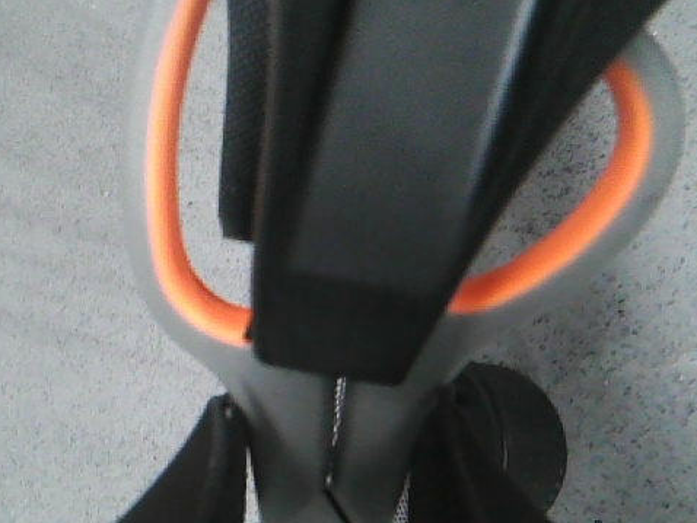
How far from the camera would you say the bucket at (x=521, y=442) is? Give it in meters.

0.316 m

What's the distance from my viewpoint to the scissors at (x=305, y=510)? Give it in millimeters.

118 mm

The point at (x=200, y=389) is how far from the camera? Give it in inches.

18.7 in

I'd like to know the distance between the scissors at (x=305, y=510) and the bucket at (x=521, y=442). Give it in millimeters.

218 mm

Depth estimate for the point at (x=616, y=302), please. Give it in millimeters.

357 mm

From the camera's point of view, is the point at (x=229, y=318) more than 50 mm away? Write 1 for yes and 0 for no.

1

